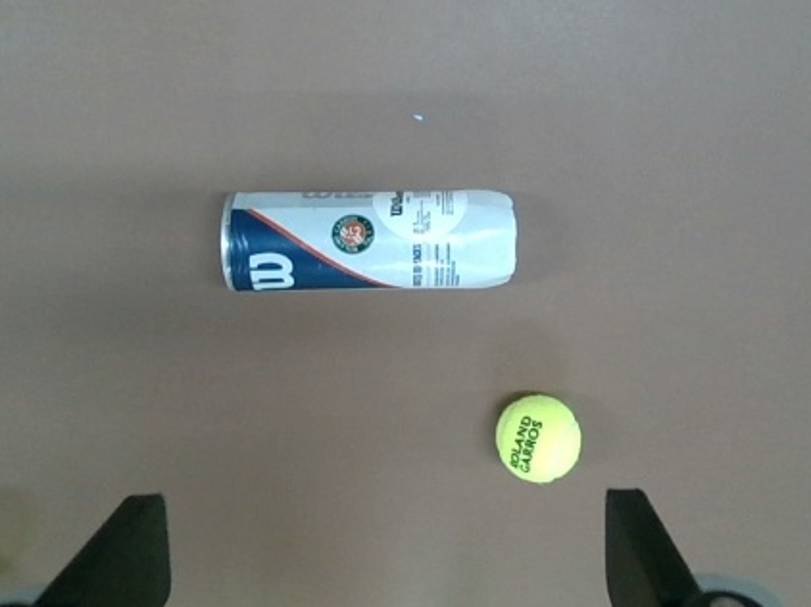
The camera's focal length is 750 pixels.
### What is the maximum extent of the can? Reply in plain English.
It's 20.9cm long.

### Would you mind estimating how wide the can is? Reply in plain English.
It's about 6.8cm across.

